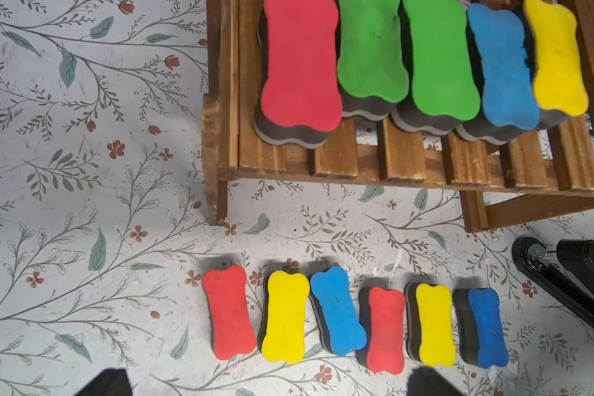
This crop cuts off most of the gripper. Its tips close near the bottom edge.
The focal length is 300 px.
the red eraser near (224, 284) L/R of the gripper - left
the blue eraser near (330, 284) depth along approach from the fingertips - 155mm
lateral gap from the gripper to the yellow eraser near (288, 287) - right 23mm
gripper lateral delta to the blue eraser near (330, 284) - right 62mm
